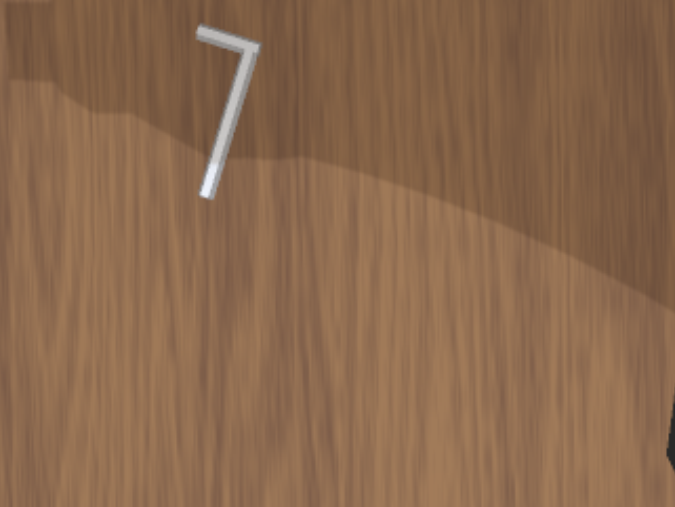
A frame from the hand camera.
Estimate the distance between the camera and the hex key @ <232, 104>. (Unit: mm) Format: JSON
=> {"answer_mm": 281}
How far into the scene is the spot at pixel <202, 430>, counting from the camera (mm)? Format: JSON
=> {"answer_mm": 289}
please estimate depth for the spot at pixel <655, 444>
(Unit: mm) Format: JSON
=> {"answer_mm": 283}
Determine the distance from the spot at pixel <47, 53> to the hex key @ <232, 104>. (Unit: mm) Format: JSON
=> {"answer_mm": 65}
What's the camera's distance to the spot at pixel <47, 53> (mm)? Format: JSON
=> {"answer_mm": 288}
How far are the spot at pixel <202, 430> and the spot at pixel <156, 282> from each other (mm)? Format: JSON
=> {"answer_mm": 52}
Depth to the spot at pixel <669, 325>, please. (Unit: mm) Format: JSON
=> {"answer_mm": 282}
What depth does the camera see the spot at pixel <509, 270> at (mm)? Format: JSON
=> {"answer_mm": 283}
